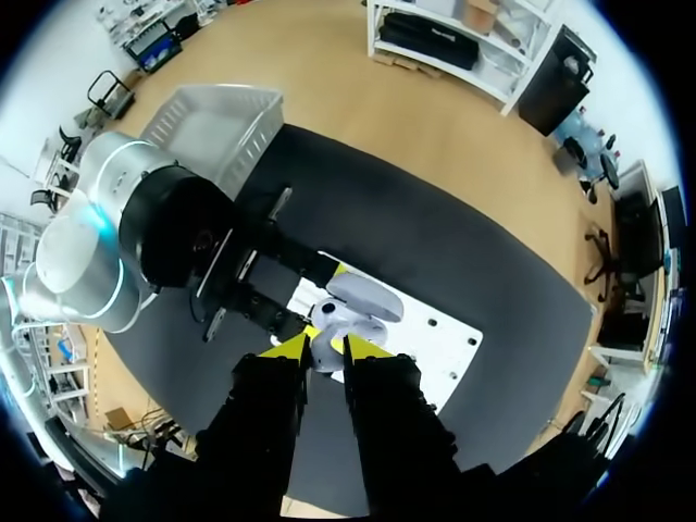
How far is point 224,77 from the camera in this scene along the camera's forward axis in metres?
1.411

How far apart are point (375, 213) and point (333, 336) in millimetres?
262

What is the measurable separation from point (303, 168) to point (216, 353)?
0.349 metres

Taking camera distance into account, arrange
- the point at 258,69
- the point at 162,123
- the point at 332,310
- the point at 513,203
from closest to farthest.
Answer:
the point at 332,310 → the point at 162,123 → the point at 513,203 → the point at 258,69

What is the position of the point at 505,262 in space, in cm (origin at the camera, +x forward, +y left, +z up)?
(31.5, -29.1, -1.5)

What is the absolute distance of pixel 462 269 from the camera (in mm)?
322

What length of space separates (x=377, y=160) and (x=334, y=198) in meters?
0.102

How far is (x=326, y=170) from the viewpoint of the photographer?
365mm

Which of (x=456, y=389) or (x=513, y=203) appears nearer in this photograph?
(x=456, y=389)

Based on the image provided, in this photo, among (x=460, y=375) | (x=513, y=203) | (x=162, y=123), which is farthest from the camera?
(x=513, y=203)

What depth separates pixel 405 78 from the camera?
49.63 inches

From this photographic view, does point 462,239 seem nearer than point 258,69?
Yes

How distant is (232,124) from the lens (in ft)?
1.348

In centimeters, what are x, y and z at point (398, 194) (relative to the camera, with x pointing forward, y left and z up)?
(34.9, -10.2, 9.5)

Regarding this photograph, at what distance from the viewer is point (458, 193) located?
1.101 m

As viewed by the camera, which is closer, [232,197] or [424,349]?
[424,349]

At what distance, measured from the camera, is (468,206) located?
337 mm

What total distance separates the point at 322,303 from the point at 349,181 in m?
0.266

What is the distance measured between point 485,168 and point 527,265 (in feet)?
3.696

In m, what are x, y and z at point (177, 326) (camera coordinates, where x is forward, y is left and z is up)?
(0.337, 0.288, -0.135)

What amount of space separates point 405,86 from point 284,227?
1550 millimetres

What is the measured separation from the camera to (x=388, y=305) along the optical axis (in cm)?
13.0

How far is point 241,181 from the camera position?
0.362 metres
